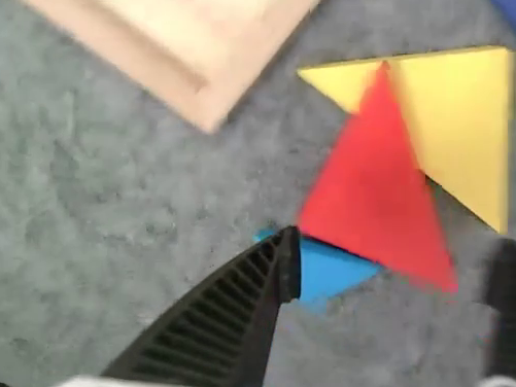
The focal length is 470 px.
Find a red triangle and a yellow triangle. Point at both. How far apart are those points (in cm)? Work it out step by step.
Red triangle: pixel (373, 190), depth: about 16.6 cm
Yellow triangle: pixel (460, 116), depth: about 16.4 cm
Gap across the image: about 4.0 cm
Depth gap = 16.6 - 16.4 = 0.2 cm
Total distance = sqrt(gap across the image^2 + depth gap^2) = sqrt(4.0^2 + 0.2^2) = 4.0 cm
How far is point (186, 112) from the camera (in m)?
0.153
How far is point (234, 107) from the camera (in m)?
0.164
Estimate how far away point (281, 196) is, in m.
0.176
